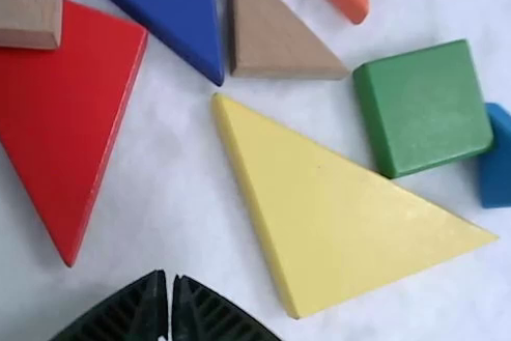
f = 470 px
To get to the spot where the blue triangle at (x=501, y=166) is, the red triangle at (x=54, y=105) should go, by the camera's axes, 14.7 cm to the right, 1.6 cm down and 1.8 cm forward.
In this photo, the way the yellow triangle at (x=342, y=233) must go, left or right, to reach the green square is right.
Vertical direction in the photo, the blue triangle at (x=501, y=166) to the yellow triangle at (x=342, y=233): down.
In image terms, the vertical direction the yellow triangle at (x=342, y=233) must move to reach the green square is up.
